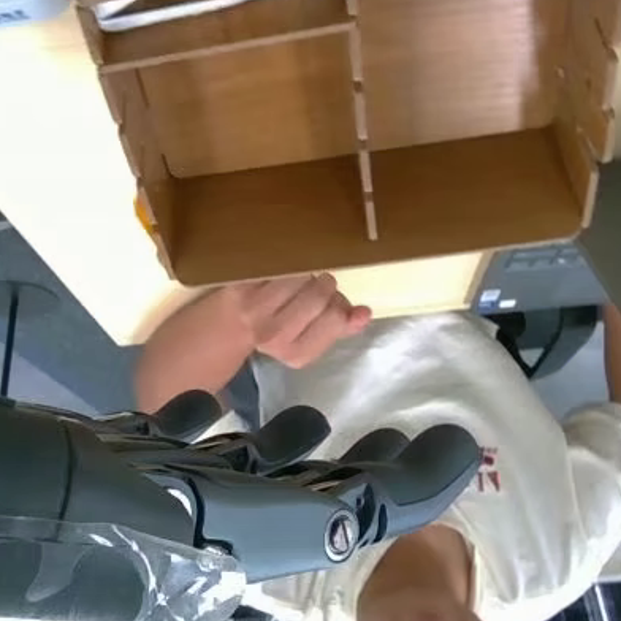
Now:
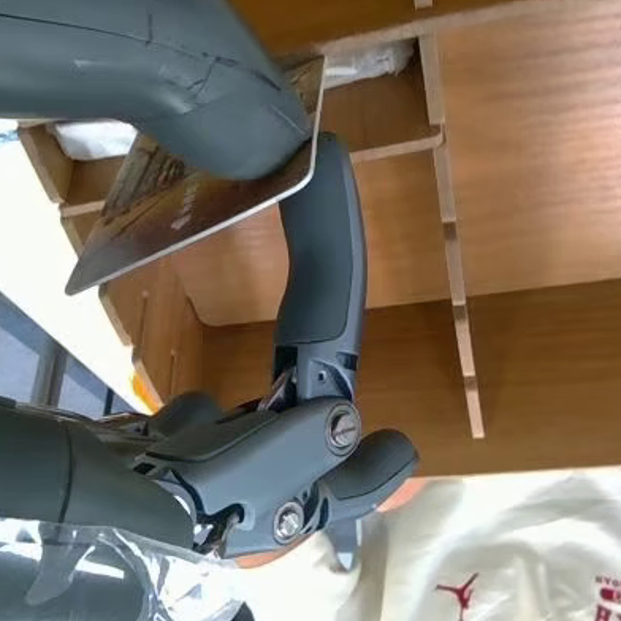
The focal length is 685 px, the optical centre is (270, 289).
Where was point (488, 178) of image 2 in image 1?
[381, 63]
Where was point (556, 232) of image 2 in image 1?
[425, 104]
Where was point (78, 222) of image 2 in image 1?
[112, 78]
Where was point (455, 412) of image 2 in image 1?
[356, 225]
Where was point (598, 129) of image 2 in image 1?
[451, 30]
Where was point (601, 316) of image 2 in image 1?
[453, 163]
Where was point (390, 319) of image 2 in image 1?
[313, 169]
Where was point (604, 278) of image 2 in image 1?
[455, 139]
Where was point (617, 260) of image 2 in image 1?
[463, 126]
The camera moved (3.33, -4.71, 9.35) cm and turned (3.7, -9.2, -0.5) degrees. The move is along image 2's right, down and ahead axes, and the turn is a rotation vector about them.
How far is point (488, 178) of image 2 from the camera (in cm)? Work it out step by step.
In image 1: (381, 63)
Lens distortion: small
Corrected for the turn = (381, 63) rotated by (-3.7, 9.2, 0.5) degrees = (496, 105)
Disparity in y = 105 - 178 = -73 px
Pixels from centre = 105 - 289 = -184 px
Depth = (focal length * move down - pixels from centre * move ahead) / disparity = (685 * (-4.71) - (-184) * 9.35) / (-73) = (-3226.35 - (-1720.4)) / (-73) = -1505.95 / (-73) = 20.6 cm
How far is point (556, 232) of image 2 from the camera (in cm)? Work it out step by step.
In image 1: (425, 104)
Lens distortion: small
Corrected for the turn = (425, 104) rotated by (-3.7, 9.2, 0.5) degrees = (544, 145)
Disparity in y = 145 - 232 = -87 px
Pixels from centre = 145 - 289 = -144 px
Depth = (focal length * move down - pixels from centre * move ahead) / disparity = (685 * (-4.71) - (-144) * 9.35) / (-87) = (-3226.35 - (-1346.4)) / (-87) = -1879.95 / (-87) = 21.6 cm
